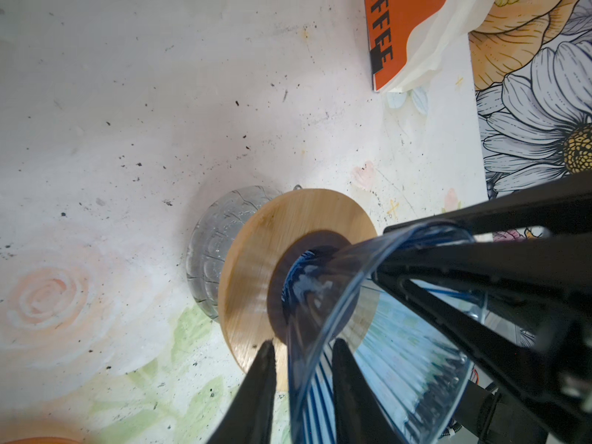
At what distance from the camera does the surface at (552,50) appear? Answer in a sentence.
The surface at (552,50) is at a depth of 35.8 centimetres.

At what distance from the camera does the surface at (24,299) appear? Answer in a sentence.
The surface at (24,299) is at a depth of 16.0 centimetres.

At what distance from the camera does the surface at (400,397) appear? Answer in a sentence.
The surface at (400,397) is at a depth of 11.9 centimetres.

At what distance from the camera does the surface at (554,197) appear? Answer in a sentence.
The surface at (554,197) is at a depth of 8.2 centimetres.

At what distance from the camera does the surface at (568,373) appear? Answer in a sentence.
The surface at (568,373) is at a depth of 7.6 centimetres.

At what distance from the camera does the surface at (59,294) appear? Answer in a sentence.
The surface at (59,294) is at a depth of 16.7 centimetres.

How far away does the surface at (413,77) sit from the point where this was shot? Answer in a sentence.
From the lens, the surface at (413,77) is about 26.6 centimetres away.

